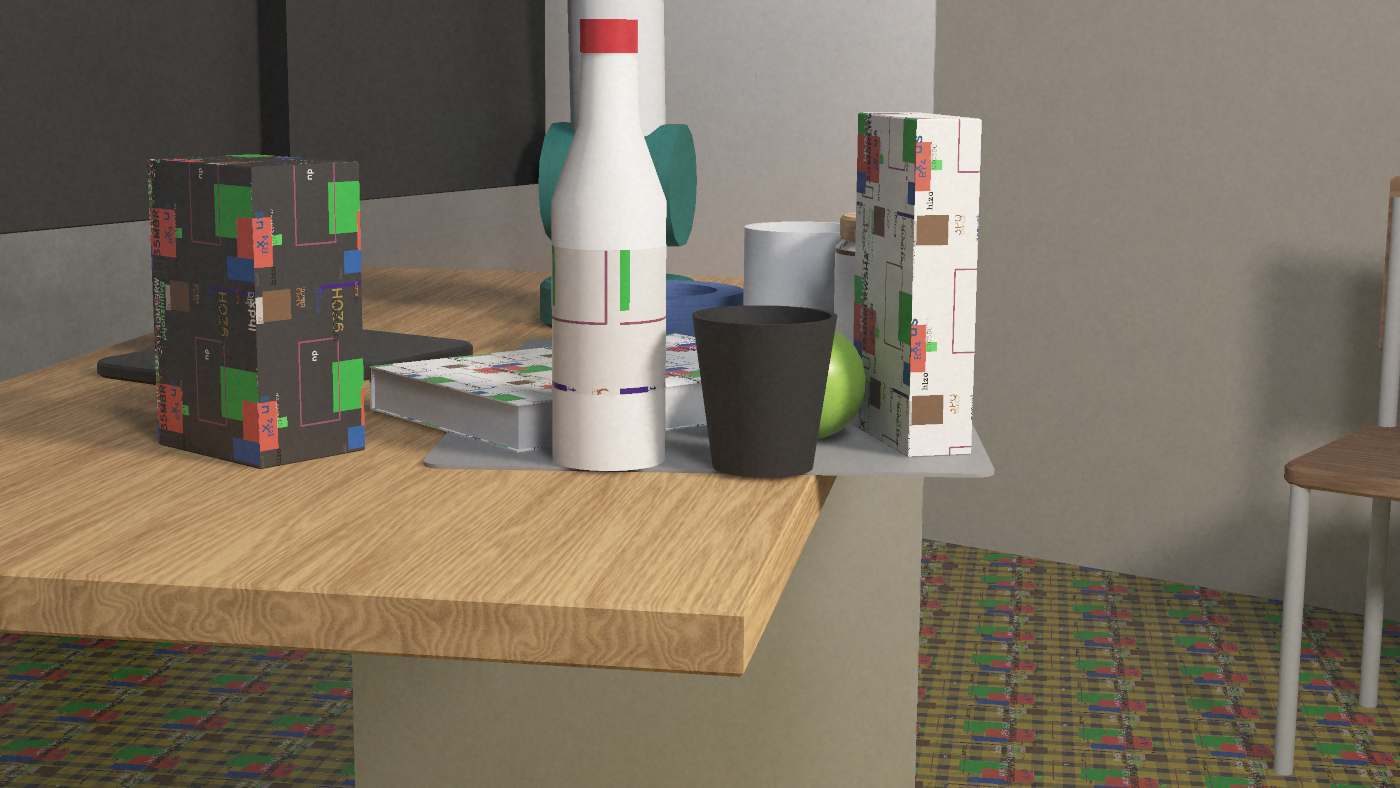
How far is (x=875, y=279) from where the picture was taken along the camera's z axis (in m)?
1.123

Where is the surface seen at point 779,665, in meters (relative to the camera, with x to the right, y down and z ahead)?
(0.078, 0.268, 1.978)

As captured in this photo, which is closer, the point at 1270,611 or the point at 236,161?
the point at 236,161

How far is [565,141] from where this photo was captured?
155.0 centimetres

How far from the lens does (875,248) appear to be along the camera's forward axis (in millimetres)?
1121

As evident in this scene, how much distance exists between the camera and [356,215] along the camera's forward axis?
1.077m

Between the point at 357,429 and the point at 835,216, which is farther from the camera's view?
the point at 835,216

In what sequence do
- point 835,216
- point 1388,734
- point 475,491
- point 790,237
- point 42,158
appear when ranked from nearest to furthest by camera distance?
point 475,491
point 42,158
point 790,237
point 835,216
point 1388,734

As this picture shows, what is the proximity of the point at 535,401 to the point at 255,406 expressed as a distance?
149 mm

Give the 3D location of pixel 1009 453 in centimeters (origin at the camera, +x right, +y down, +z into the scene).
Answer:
(64.1, 12.3, 415.5)

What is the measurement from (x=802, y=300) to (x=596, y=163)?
287 millimetres

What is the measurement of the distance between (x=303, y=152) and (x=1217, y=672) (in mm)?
2453

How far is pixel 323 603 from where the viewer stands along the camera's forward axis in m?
0.826

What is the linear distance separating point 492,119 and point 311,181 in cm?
49.9

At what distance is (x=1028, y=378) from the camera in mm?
4105

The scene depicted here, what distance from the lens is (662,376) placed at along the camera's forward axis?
3.462 feet

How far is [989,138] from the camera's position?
4.084 m
